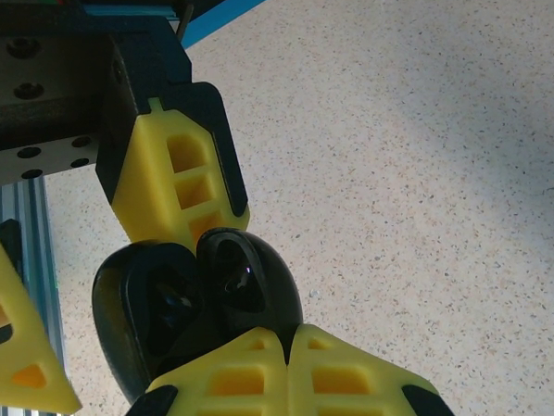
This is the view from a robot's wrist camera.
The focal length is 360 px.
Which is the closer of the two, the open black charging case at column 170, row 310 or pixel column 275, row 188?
open black charging case at column 170, row 310

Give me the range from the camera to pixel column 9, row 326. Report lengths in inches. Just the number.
3.0

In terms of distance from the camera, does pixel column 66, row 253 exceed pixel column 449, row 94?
yes

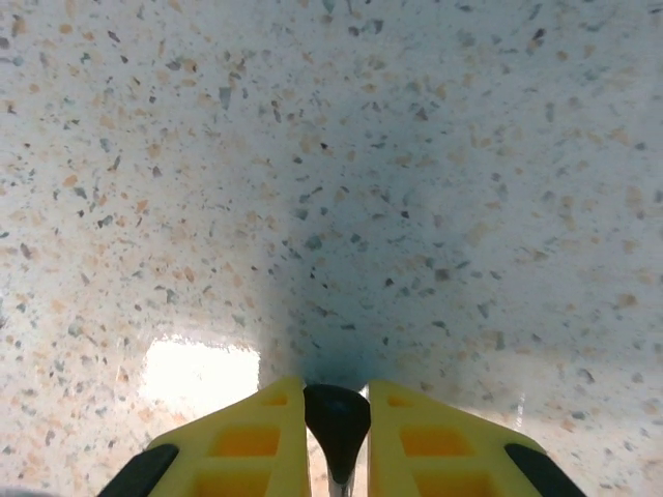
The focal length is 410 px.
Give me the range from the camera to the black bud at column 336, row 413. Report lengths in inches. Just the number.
3.5

